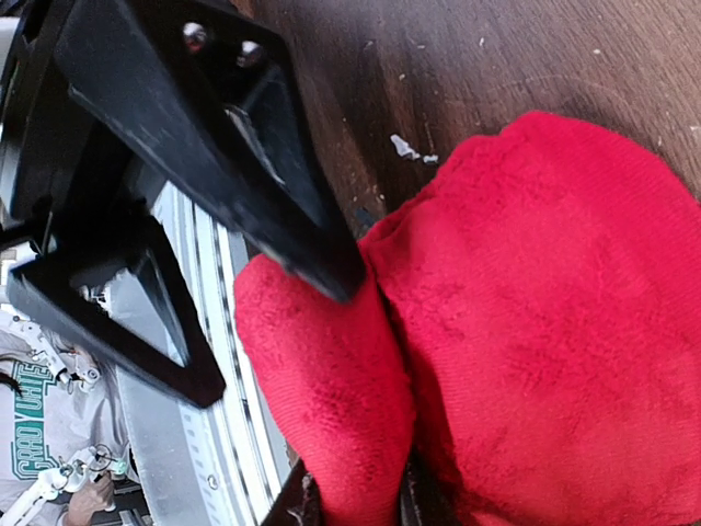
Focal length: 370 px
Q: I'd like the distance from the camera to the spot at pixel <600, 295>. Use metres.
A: ~0.052 m
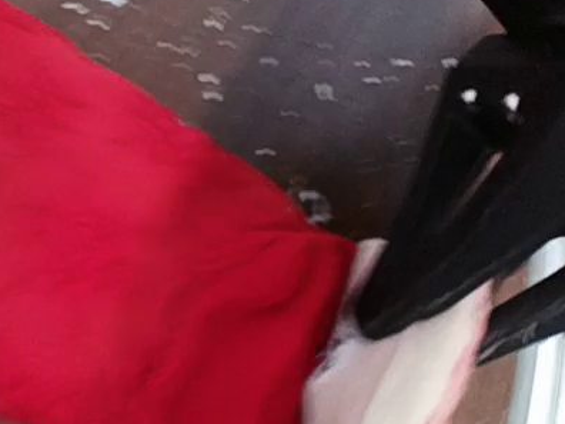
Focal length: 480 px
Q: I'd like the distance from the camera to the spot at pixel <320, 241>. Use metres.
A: ~0.125 m
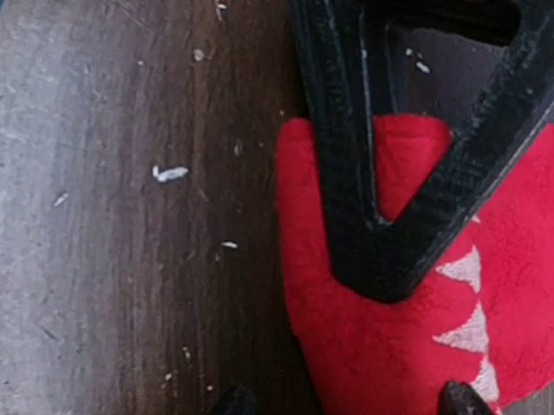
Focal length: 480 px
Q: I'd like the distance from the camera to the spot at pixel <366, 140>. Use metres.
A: ~0.092 m
